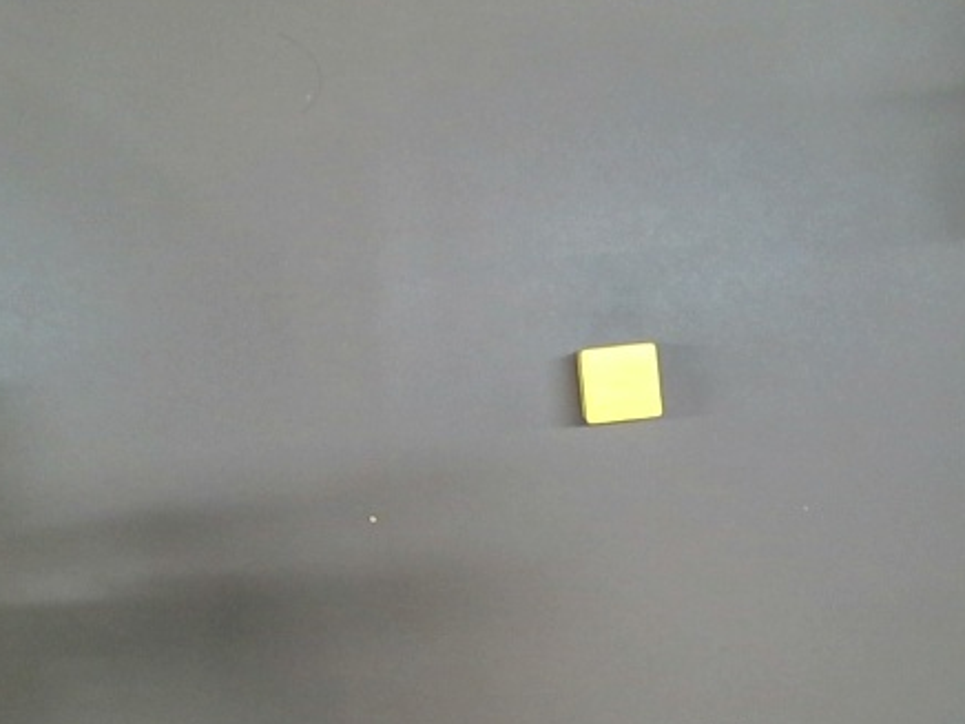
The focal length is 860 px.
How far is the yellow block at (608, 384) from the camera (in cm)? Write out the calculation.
Actual span ≈ 5.3 cm
Endpoints: (580, 387), (659, 379)
Apparent span = √((659 − 580)² + (387 − 379)²) = 79 px
Depth = focal length × actual span / apparent span = 860 × 5.3 / 79 = 57.7 cm
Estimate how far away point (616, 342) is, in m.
0.606
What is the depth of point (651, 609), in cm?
62.3
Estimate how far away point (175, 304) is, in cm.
61.1
